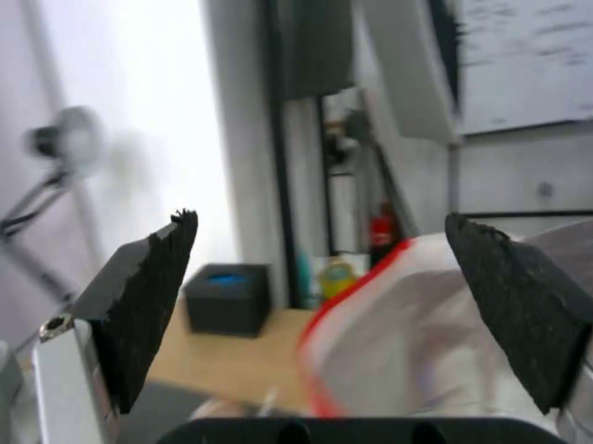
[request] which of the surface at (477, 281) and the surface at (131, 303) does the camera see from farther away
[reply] The surface at (477, 281)
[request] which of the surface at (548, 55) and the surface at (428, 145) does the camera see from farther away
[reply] The surface at (428, 145)
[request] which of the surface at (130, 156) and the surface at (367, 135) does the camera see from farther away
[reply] The surface at (367, 135)
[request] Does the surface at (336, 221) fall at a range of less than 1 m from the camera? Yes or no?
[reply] No
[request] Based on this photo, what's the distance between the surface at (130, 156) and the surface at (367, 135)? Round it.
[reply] Around 2.2 m
